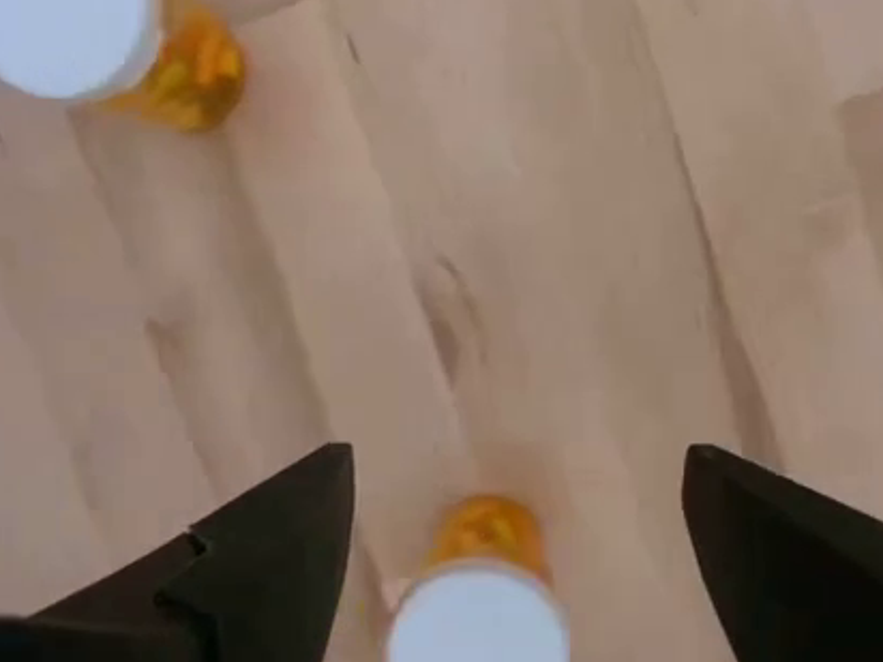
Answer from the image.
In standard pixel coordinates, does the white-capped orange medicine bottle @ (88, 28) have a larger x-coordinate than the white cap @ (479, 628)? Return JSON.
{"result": "no"}
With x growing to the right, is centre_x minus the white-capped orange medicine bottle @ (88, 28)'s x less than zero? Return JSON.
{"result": "no"}
